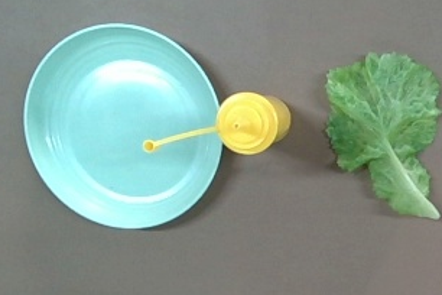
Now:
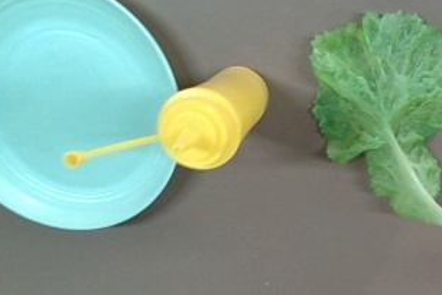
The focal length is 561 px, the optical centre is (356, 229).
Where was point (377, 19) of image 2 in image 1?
[377, 58]
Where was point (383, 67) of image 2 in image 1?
[382, 94]
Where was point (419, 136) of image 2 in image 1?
[411, 149]
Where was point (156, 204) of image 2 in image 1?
[195, 209]
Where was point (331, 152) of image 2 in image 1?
[341, 163]
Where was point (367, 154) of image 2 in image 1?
[370, 163]
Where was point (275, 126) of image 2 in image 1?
[295, 144]
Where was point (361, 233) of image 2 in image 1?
[365, 233]
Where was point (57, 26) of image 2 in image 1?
[127, 65]
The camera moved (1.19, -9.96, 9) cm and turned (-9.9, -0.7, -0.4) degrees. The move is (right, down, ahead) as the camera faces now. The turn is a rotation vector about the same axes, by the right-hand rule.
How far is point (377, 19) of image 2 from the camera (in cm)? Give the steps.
Match in image 1: (377, 58)
Lens distortion: small
Without the rotation = (377, 58) rotated by (9.9, 0.7, 0.4) degrees = (387, -55)
Disparity in y = -55 - 19 = -74 px
Pixels from centre = -55 - 229 = -284 px
Depth = (focal length * move down - pixels from centre * move ahead) / disparity = (561 * (-9.96) - (-284) * 9) / (-74) = (-5587.56 - (-2556)) / (-74) = -3031.56 / (-74) = 41.0 cm
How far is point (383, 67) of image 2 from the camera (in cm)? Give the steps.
Match in image 1: (382, 94)
Lens distortion: small
Without the rotation = (382, 94) rotated by (9.9, 0.7, 0.4) degrees = (392, -14)
Disparity in y = -14 - 67 = -81 px
Pixels from centre = -14 - 229 = -243 px
Depth = (focal length * move down - pixels from centre * move ahead) / disparity = (561 * (-9.96) - (-243) * 9) / (-81) = (-5587.56 - (-2187)) / (-81) = -3400.56 / (-81) = 42.0 cm
